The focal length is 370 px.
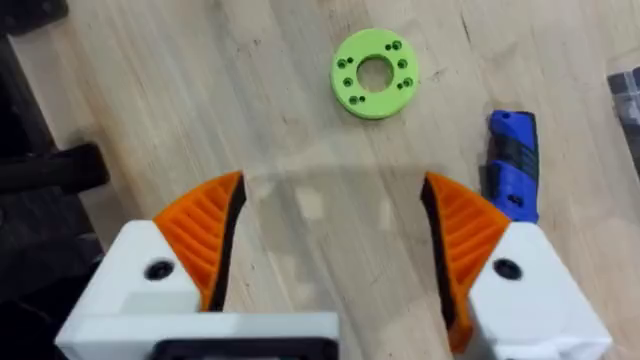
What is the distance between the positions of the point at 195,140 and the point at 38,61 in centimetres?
18.0

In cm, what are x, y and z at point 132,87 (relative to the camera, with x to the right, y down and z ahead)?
(-20.1, -9.2, 38.3)

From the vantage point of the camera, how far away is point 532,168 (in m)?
0.36

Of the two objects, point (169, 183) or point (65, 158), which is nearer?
point (65, 158)

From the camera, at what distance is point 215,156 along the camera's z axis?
1.279ft

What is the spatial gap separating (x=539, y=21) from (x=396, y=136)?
0.19 meters

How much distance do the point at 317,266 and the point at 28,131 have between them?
1.078 feet

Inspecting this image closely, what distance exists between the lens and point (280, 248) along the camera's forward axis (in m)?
0.40

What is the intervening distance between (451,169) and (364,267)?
0.466ft

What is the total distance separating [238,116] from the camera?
1.267 feet

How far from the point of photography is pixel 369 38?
0.36m

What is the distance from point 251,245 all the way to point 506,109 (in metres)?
0.31

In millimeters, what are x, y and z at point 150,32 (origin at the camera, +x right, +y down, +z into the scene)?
(-180, -147, 378)

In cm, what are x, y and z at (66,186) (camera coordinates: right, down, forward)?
(-24.6, 1.1, 34.8)

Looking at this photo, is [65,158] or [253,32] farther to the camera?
[253,32]

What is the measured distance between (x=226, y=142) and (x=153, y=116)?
8.1 cm

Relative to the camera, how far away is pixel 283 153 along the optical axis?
1.279 ft

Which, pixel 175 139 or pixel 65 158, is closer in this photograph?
pixel 65 158

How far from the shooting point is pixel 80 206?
1.270ft

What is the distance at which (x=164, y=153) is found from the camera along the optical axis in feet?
1.28

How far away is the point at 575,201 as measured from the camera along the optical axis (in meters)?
0.40
